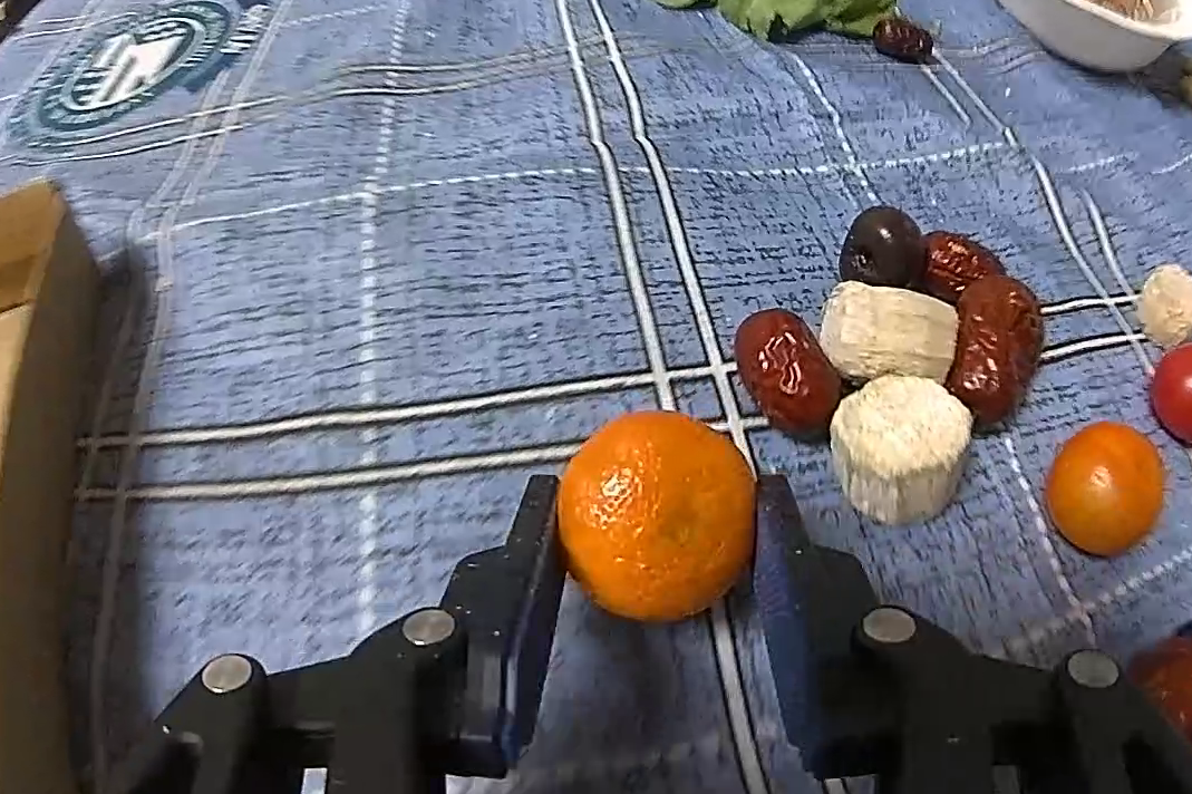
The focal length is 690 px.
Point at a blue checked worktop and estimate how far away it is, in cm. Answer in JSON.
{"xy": [396, 235], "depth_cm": 18.5}
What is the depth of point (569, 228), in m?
0.192
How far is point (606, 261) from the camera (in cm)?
18.6
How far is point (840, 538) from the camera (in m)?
0.142
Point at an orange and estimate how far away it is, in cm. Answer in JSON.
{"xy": [658, 531], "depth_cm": 10.2}
